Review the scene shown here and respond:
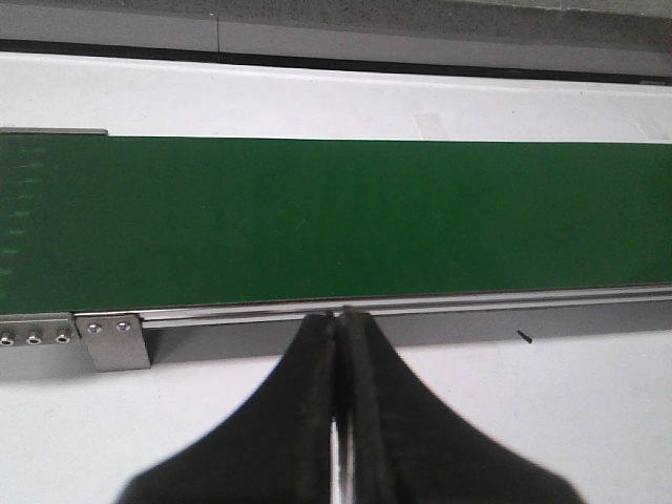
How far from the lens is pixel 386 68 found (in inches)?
24.25

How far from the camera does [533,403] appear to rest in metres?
0.371

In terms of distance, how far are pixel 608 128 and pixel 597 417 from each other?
0.368 metres

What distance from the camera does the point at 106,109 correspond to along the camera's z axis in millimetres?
502

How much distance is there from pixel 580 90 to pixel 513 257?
38.8 cm

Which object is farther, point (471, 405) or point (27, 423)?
point (471, 405)

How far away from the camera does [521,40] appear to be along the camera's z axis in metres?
0.603

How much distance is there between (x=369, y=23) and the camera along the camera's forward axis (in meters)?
0.558

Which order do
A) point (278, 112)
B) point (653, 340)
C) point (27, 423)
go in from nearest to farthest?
point (27, 423)
point (653, 340)
point (278, 112)

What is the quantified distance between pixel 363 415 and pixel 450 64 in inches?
23.93

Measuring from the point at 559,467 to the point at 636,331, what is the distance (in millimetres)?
147

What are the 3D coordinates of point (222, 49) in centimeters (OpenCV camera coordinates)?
(-12.7, -19.8, 57.4)

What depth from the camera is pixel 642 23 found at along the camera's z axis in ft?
1.965

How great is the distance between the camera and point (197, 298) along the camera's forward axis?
30.7 cm

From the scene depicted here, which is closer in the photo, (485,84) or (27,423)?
(27,423)

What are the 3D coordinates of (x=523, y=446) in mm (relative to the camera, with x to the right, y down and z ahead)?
(126, 147, 350)

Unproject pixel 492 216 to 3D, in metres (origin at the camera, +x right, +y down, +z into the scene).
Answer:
(0.117, -0.009, 0.387)

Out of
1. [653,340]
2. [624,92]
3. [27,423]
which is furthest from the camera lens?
[624,92]

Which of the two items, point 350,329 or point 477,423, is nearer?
point 350,329

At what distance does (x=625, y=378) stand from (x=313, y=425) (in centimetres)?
39.9

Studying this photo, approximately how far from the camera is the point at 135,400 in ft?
1.085

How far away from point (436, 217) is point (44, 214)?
0.264m

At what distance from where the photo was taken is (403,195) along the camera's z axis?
15.29 inches
